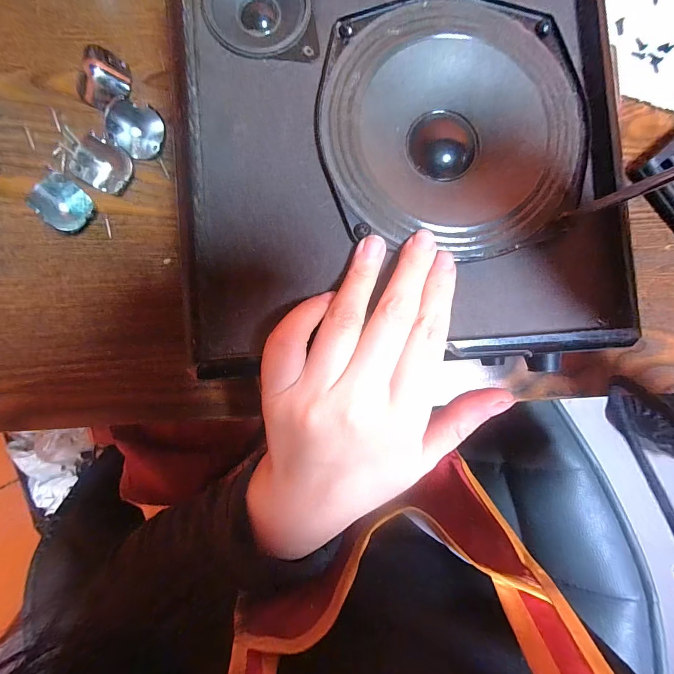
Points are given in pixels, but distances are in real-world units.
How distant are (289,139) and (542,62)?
132 mm

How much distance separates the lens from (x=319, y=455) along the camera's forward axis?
0.14 metres

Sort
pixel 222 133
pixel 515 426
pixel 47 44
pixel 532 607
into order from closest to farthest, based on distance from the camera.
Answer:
pixel 222 133 → pixel 532 607 → pixel 47 44 → pixel 515 426

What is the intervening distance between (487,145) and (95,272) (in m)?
0.26

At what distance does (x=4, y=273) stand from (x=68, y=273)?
0.122 feet

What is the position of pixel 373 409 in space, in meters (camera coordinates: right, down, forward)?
(0.014, 0.028, 0.132)

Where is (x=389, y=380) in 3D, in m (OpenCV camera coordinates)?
(0.020, 0.017, 0.135)

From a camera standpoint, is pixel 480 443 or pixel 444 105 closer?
pixel 444 105

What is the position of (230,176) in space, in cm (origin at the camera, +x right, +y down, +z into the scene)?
(-4.9, -7.4, 15.3)

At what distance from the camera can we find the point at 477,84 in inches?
6.86

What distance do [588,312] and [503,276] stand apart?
0.04m

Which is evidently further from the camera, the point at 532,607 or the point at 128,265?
the point at 128,265

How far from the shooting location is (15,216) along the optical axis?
219 mm

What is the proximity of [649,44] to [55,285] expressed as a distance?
0.48 meters

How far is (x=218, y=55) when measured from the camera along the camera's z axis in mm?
153

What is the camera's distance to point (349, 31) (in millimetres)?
158

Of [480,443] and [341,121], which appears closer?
[341,121]

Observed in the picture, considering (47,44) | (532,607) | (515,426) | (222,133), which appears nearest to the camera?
(222,133)

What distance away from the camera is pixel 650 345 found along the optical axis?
270mm

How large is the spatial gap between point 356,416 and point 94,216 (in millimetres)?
223

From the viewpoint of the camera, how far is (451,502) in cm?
25.6

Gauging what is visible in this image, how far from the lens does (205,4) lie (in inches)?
5.95

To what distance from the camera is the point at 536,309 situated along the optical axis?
168mm
